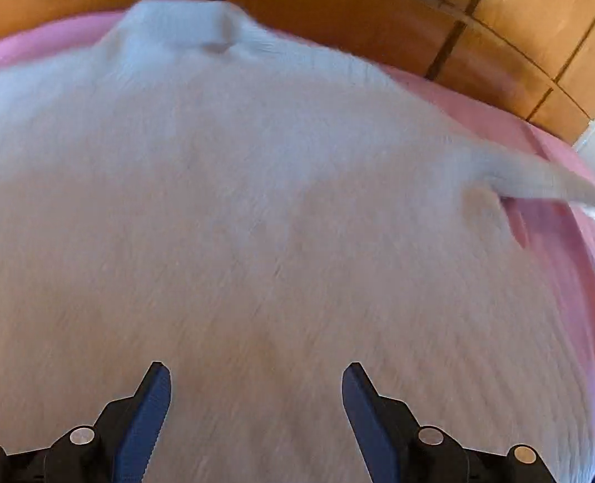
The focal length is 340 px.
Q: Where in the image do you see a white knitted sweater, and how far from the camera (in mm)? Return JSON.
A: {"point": [202, 225], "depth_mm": 148}
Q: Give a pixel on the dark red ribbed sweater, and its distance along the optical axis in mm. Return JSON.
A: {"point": null, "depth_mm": null}
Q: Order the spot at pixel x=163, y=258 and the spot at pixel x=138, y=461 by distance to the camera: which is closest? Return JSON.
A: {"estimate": "spot at pixel x=138, y=461"}
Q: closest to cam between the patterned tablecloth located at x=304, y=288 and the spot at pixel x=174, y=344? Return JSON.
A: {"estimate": null}
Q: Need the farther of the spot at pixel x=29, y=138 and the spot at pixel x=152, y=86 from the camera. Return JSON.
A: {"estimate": "spot at pixel x=152, y=86"}
